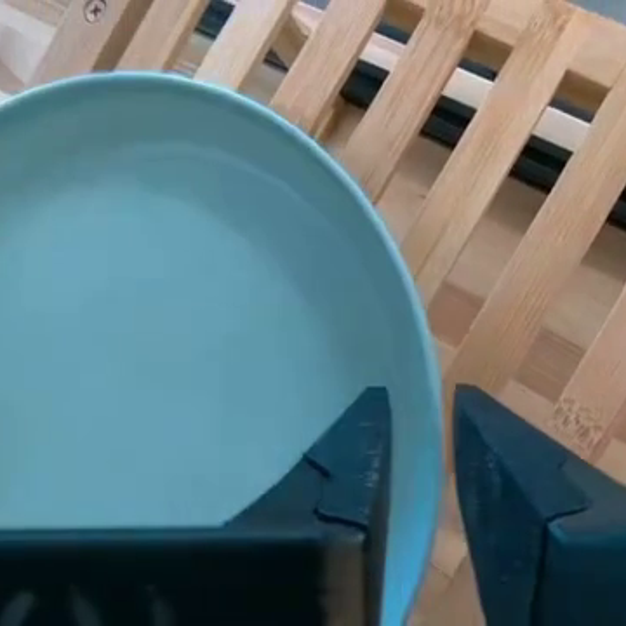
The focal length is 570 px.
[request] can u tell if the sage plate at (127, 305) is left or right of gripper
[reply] I'd say left.
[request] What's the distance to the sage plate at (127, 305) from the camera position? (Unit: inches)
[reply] 5.8 in or so.
